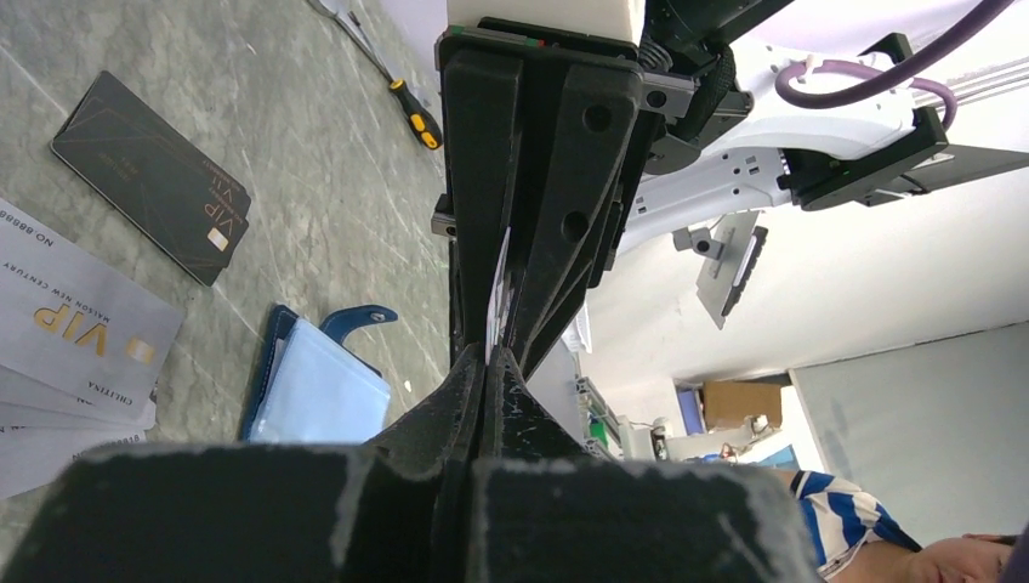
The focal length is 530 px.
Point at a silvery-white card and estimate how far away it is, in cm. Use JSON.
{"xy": [91, 328], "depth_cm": 20.4}
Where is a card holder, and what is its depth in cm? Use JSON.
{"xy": [319, 394], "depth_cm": 30.3}
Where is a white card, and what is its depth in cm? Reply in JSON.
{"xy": [37, 450], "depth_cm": 17.9}
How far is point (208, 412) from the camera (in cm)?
24.6
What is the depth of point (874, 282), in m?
1.805
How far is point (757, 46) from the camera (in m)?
0.308
